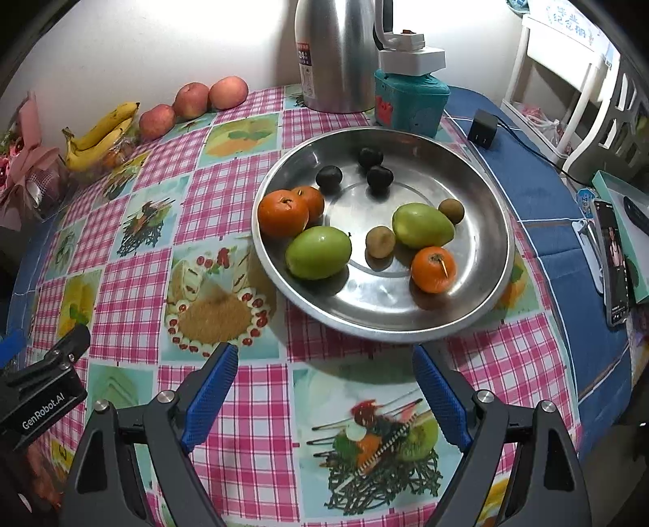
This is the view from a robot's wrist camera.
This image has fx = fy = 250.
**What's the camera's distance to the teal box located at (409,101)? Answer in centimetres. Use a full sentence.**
From where the picture was taken, the teal box located at (409,101) is about 22.1 cm away.

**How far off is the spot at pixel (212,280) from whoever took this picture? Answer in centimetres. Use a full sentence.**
From where the picture was taken, the spot at pixel (212,280) is about 21.2 cm away.

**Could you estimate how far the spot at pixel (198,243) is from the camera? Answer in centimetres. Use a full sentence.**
Seen from the camera, the spot at pixel (198,243) lies at a depth of 23.0 cm.

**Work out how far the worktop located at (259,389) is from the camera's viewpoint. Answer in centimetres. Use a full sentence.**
Relative to the camera, the worktop located at (259,389) sits at a depth of 16.8 cm.

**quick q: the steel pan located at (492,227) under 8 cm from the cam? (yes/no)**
No.

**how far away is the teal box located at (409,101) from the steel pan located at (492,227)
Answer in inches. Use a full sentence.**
The distance from the steel pan located at (492,227) to the teal box located at (409,101) is 6.7 in.

